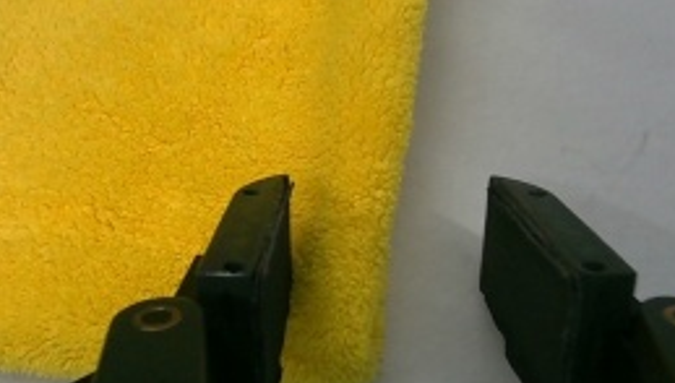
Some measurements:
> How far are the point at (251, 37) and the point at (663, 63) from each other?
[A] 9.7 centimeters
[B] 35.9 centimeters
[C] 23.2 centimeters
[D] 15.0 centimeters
A
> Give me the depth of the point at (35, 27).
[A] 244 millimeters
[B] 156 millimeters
B
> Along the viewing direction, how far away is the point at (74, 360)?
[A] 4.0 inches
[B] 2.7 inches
A
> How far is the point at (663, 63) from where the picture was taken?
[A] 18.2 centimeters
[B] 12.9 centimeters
B
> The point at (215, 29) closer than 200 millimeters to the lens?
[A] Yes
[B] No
A
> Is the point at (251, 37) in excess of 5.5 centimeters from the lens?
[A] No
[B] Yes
B
